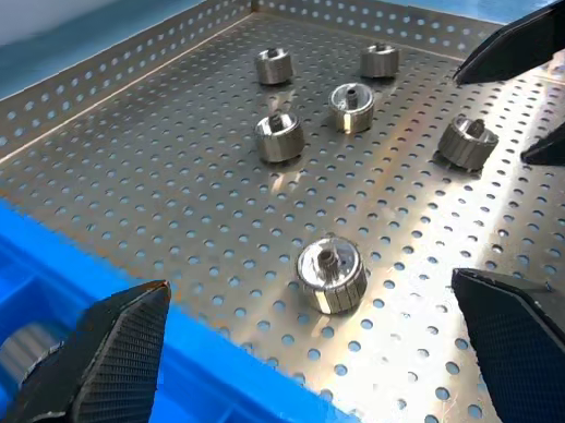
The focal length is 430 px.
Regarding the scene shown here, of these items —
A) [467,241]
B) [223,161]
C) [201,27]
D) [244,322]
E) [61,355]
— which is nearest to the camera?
[61,355]

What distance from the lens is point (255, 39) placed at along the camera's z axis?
0.487 metres

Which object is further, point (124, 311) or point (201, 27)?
point (201, 27)

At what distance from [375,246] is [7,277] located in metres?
0.219

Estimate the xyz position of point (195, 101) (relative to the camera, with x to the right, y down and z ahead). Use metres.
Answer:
(-0.080, -0.101, 0.399)

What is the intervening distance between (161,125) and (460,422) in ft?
1.018

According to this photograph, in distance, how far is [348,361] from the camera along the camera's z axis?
216 mm

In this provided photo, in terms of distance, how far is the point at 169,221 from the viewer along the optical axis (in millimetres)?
290

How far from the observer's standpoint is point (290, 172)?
328mm

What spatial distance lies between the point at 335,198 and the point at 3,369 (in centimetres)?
21.7

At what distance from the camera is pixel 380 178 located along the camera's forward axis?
0.321 m

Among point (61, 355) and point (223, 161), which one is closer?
point (61, 355)

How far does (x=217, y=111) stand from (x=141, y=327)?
1.070 ft

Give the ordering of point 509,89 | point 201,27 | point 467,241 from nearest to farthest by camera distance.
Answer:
point 467,241 < point 509,89 < point 201,27

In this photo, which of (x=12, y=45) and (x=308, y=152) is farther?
(x=12, y=45)

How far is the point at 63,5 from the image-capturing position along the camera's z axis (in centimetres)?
51.4

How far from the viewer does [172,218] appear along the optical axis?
29.1 centimetres

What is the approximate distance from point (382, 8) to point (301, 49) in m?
0.096

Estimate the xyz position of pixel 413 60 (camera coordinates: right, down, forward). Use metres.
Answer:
(0.136, -0.156, 0.451)

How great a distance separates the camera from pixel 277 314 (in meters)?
0.236

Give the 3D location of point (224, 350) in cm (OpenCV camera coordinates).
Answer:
(-2.0, 4.9, 14.8)

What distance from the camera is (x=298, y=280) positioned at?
25.3 centimetres
